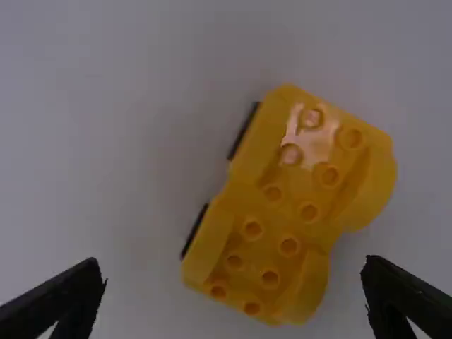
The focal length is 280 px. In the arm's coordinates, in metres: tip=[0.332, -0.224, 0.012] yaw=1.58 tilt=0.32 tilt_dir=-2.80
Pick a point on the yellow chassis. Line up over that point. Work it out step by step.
Yellow chassis: pixel (287, 205)
Spot straight below the gripper: (237, 251)
Gap right in the image ≈ 0.019 m
Gap up in the image ≈ 0.020 m
Image right, in the arm's axes = (cos(yaw), sin(yaw)) = (cos(1.58), sin(1.58)) = (-0.009, 1.000)
Image up, in the arm's axes = (-sin(yaw), cos(yaw)) = (-1.000, -0.009)
Move = gap right · image right + gap up · image up = 0.019 · (-0.009, 1.000) + 0.020 · (-1.000, -0.009) = (-0.020, 0.019) m
New position = tip + move = (0.332, -0.224) + (-0.020, 0.019) = (0.312, -0.205) m
Length of the move = √((-0.020)² + 0.019²) = 0.028 m
Already lined up (within 0.02 m)? 0.028 ≥ 0.02, so no
